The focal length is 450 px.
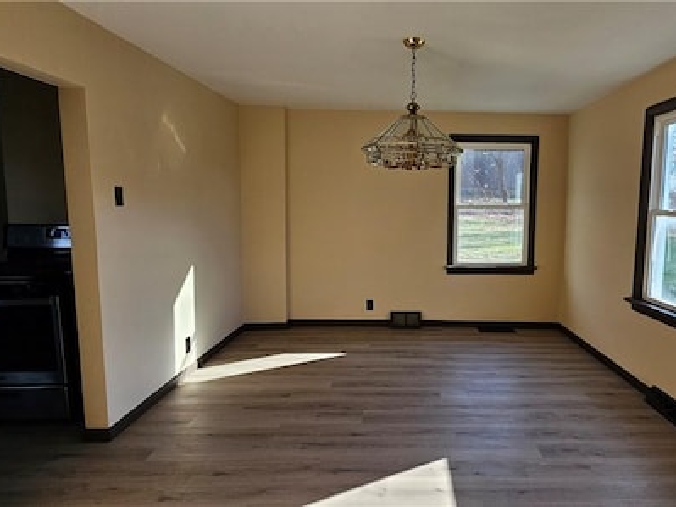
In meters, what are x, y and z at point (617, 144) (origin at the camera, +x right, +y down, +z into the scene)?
(2.32, -0.91, 3.41)

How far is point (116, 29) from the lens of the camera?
109 inches

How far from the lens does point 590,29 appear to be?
7.31 feet

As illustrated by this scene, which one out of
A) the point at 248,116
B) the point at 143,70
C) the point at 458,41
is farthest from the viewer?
the point at 248,116

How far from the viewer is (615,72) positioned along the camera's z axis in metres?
2.93

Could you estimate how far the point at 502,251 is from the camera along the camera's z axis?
4.77 m

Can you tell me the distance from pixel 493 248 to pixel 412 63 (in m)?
2.48

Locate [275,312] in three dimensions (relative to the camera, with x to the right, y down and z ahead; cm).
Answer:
(-64, 64, 508)

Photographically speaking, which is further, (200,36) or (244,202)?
(244,202)

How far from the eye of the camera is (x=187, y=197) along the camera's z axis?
374cm

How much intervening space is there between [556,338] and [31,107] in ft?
15.5

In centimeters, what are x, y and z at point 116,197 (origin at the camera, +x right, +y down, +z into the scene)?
(-124, -32, 284)

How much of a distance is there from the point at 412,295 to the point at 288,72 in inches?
104

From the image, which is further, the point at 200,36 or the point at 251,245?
the point at 251,245

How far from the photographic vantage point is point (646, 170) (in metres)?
2.97

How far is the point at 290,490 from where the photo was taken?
2.22m

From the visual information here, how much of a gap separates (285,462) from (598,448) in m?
1.73

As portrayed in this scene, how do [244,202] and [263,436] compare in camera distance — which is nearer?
[263,436]

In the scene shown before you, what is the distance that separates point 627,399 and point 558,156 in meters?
2.64

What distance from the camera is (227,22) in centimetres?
253

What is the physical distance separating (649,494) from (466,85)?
2994 mm

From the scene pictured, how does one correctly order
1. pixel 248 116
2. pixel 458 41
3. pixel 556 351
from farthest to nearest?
pixel 248 116
pixel 556 351
pixel 458 41

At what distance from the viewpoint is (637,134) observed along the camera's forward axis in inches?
122
